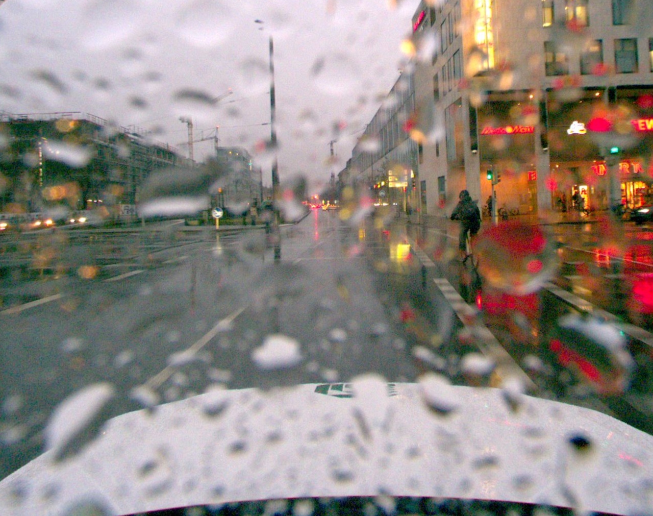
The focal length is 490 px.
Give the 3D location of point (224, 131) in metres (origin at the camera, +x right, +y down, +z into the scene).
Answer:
(-6.07, -7.53, 29.35)

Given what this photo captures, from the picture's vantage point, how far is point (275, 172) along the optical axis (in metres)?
35.9

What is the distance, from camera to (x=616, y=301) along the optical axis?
688cm

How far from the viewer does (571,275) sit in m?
9.12

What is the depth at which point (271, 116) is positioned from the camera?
35418mm

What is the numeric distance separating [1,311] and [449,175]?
122ft

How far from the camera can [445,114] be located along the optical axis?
3997cm

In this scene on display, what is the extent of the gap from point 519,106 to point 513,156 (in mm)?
3941

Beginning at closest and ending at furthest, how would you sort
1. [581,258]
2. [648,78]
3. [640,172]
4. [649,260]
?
[649,260] → [581,258] → [648,78] → [640,172]

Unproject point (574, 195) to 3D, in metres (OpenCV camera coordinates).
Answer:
(20.96, -5.15, 40.42)

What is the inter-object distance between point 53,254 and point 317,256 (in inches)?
1032

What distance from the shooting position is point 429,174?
46.9m

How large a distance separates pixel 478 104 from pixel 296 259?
30.3 m

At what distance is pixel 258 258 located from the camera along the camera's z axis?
1204 inches

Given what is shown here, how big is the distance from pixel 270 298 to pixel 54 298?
3618mm

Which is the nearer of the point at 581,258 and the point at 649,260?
the point at 649,260

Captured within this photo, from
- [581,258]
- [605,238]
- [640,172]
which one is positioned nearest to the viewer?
[581,258]

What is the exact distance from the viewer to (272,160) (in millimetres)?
35819

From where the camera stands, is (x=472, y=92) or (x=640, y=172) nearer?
(x=472, y=92)

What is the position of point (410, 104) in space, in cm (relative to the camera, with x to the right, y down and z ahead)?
(987, -1739, 5508)

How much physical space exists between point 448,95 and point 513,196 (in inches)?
400

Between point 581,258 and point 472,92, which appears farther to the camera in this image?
point 472,92

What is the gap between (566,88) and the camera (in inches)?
1327
